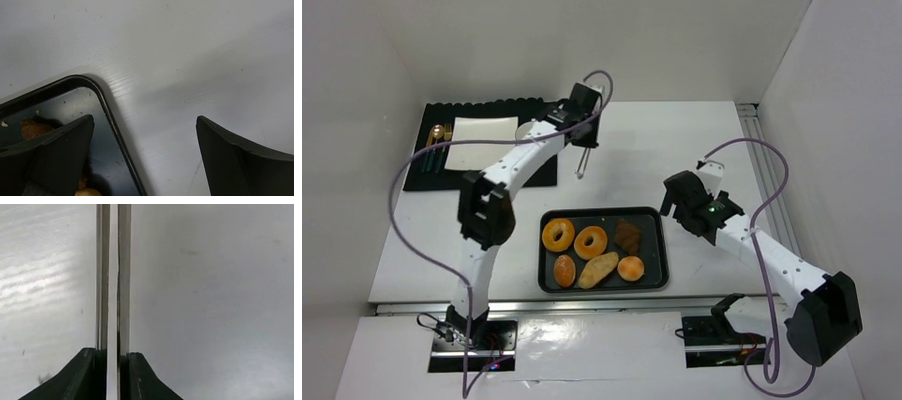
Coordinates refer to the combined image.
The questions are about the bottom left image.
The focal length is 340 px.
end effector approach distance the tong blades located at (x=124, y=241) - 7.1 centimetres
